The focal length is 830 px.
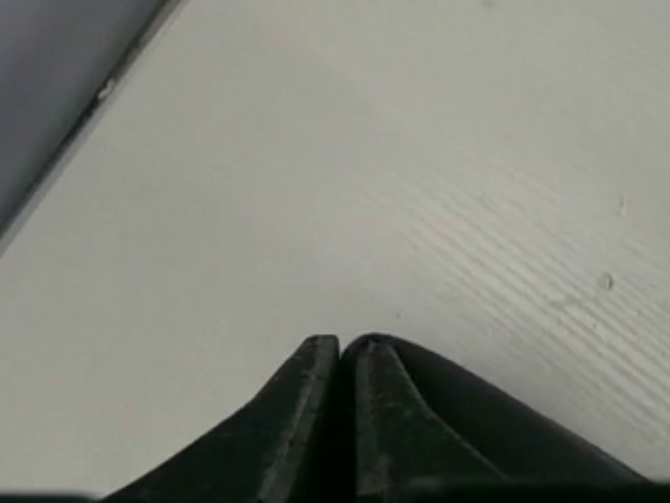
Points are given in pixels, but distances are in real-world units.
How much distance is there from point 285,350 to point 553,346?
0.305ft

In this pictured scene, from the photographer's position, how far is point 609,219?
0.276 metres

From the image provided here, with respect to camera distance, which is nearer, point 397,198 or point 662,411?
point 662,411

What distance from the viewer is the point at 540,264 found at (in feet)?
0.915

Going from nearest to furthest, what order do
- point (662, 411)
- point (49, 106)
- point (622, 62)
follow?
1. point (662, 411)
2. point (622, 62)
3. point (49, 106)

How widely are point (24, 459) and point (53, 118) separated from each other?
143 mm

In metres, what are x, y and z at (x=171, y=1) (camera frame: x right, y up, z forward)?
(-0.068, 0.105, 0.351)

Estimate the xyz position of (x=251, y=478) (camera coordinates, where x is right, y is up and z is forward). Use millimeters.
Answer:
(-8, -23, 84)

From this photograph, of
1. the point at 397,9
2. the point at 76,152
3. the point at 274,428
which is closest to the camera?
the point at 274,428

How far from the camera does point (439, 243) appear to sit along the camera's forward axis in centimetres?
28.8

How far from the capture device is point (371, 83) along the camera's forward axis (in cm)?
30.4

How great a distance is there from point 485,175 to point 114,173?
14.2 centimetres

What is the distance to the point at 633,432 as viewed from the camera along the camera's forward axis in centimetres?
26.3

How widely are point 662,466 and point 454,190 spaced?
0.115 meters

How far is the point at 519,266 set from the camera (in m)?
0.280

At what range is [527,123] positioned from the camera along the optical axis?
288 mm

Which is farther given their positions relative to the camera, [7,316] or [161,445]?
[7,316]

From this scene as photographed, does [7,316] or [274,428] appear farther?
[7,316]

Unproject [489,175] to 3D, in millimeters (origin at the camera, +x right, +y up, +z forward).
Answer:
(55, 27, 288)

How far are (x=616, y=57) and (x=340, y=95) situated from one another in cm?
9.9

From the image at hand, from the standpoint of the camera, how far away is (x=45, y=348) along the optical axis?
31.9 centimetres

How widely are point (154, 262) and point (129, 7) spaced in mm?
118

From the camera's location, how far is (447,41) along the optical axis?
30.0 cm
